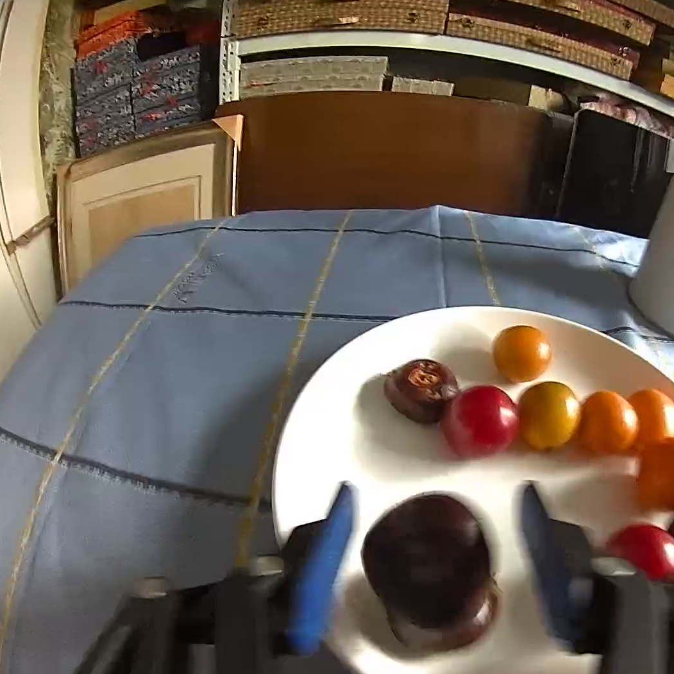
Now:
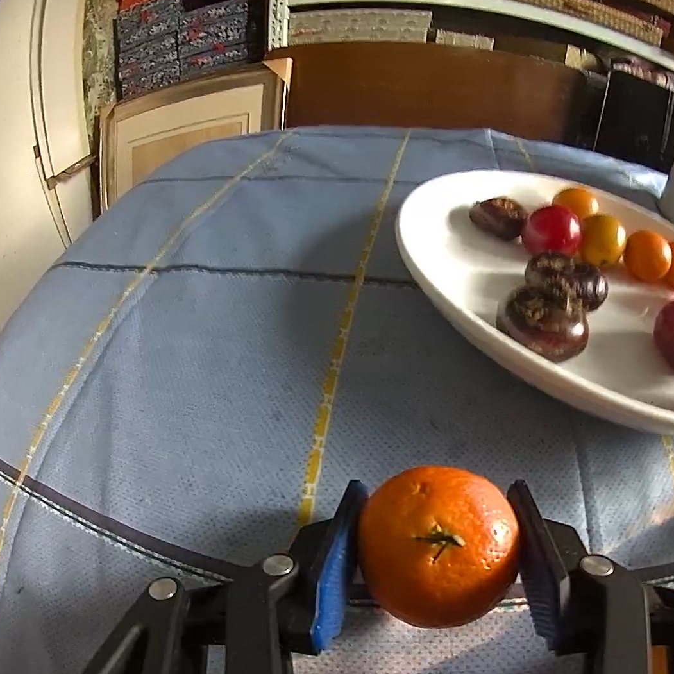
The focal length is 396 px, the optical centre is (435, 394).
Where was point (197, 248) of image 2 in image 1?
[101, 429]
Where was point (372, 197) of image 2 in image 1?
[284, 346]
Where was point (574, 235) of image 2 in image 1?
[508, 424]
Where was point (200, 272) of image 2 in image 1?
[100, 476]
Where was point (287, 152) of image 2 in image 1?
[209, 261]
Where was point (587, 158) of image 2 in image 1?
[548, 232]
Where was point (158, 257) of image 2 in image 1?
[66, 438]
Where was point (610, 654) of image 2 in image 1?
on the gripper
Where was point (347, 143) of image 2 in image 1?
[274, 243]
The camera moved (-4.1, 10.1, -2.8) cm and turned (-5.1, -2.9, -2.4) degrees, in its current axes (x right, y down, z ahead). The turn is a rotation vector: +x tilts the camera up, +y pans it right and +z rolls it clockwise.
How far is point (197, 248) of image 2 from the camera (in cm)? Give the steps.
Match in image 1: (101, 429)
Lens distortion: too large to triangulate
Estimated depth ≈ 23.0 cm
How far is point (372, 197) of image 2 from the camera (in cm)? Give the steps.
Match in image 1: (284, 346)
Lens distortion: too large to triangulate
Estimated depth ≈ 29.8 cm
